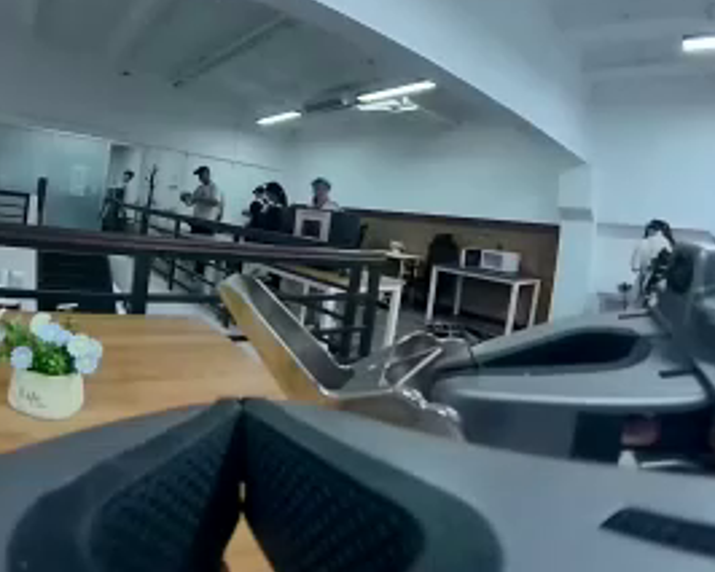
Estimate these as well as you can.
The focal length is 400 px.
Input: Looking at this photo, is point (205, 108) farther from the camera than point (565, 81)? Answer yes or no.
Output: Yes.
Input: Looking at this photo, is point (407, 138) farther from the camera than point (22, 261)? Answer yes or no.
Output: Yes.
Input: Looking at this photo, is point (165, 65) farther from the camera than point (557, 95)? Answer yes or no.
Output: Yes.
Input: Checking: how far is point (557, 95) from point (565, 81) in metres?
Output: 0.36
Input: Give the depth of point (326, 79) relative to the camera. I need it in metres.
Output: 5.34
